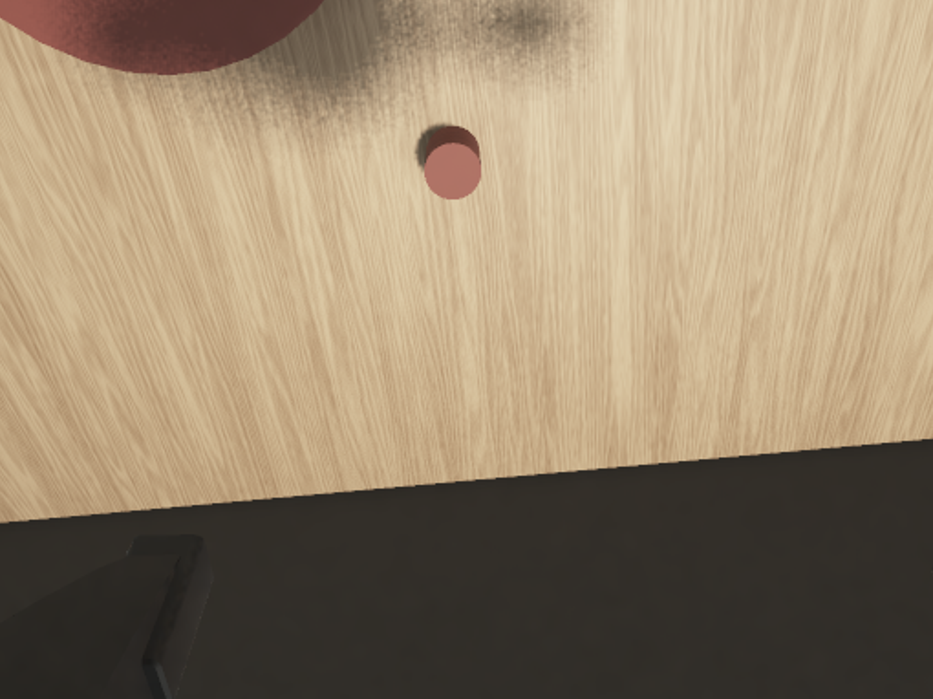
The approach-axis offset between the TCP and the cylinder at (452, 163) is 28cm.
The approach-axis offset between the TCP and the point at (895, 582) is 20cm.
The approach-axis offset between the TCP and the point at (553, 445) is 31cm.
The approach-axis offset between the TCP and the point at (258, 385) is 31cm.
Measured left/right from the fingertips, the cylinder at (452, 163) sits 1cm left.
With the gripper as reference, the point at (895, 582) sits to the right.
